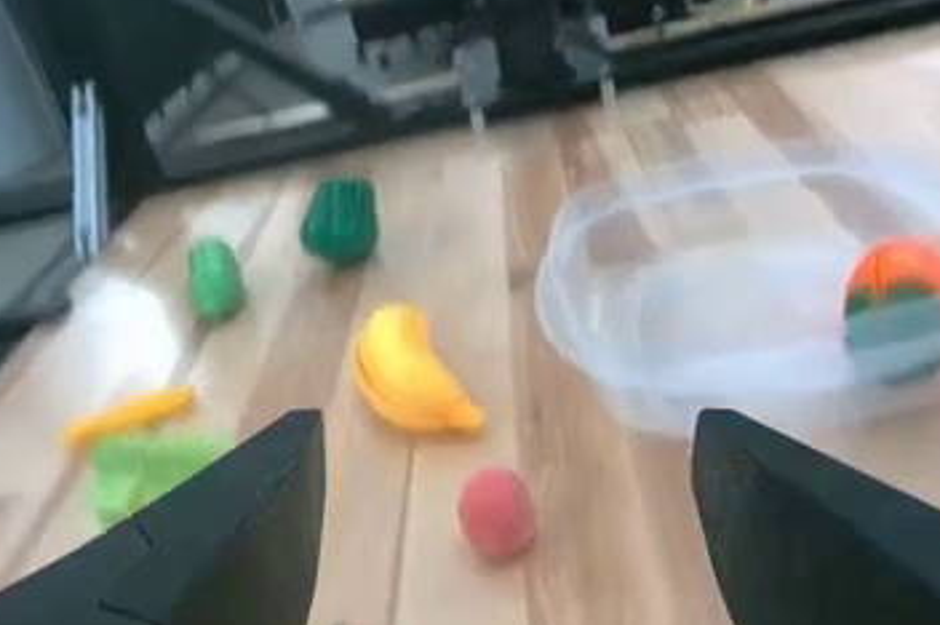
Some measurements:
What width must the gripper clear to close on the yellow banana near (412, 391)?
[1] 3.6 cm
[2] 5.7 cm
1

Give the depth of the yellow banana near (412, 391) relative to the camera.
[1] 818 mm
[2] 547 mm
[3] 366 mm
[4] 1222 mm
3

